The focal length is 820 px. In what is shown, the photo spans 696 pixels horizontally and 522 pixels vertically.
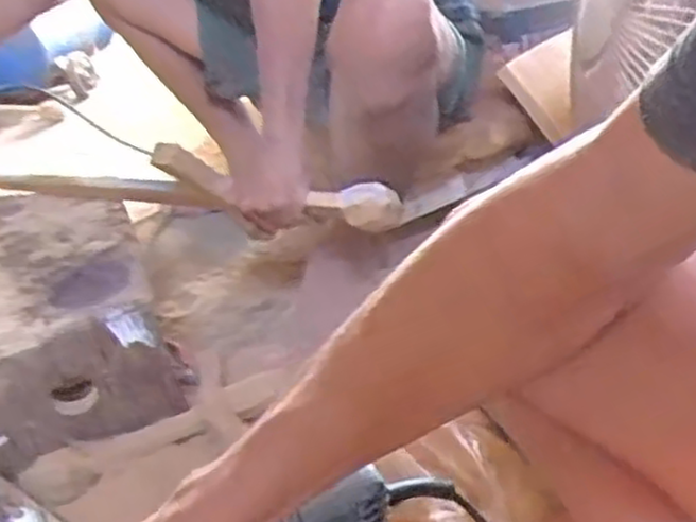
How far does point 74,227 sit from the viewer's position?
1.03 meters

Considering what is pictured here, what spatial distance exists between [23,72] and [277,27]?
919 millimetres

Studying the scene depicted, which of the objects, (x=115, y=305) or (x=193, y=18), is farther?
(x=193, y=18)

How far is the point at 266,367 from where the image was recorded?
1046 mm

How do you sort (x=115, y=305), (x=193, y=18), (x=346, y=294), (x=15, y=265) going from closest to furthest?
(x=115, y=305)
(x=15, y=265)
(x=346, y=294)
(x=193, y=18)

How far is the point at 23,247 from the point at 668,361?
83.0cm

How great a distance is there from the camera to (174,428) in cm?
92.6

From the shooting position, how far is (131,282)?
89.4 centimetres

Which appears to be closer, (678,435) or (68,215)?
(678,435)

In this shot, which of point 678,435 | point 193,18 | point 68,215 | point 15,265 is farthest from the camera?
point 193,18

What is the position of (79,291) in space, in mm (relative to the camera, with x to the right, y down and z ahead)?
(-293, 33, 896)

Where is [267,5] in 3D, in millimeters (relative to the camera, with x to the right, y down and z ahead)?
(-138, -439, 1417)

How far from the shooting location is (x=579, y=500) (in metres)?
0.41

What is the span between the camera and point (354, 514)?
1.475ft

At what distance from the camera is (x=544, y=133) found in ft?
3.92

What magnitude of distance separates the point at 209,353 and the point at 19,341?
27.1 cm

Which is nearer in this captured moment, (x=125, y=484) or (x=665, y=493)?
(x=665, y=493)

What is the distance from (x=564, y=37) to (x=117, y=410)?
774 millimetres

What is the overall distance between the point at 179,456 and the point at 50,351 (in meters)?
0.19

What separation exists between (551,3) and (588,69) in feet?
2.09

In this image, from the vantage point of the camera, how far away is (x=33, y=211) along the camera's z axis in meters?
1.09

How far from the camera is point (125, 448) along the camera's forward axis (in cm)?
90.9

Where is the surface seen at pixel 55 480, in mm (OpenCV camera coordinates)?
(-314, 235, 884)
